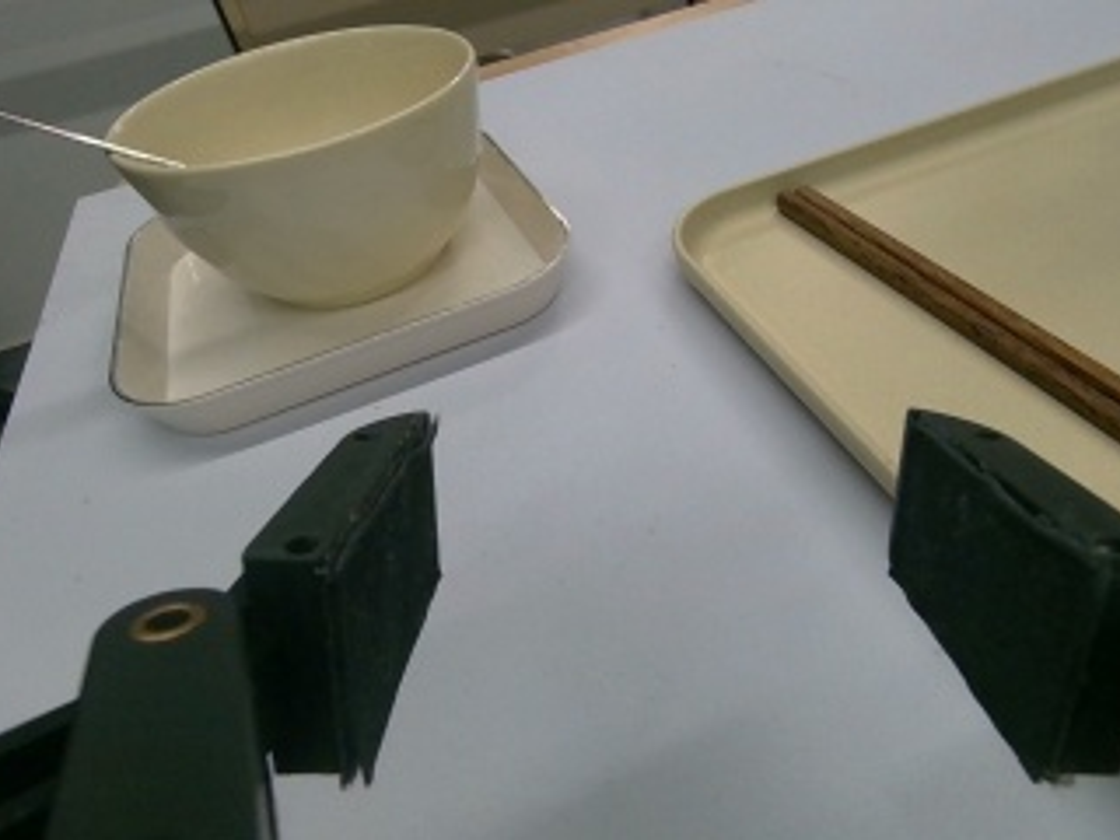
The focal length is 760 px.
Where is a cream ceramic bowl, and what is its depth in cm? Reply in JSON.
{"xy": [365, 148], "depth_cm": 21.4}
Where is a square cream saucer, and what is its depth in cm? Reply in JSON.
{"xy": [225, 358], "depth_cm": 25.9}
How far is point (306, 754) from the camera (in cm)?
7.2
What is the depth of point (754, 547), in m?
0.173
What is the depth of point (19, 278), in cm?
131.5
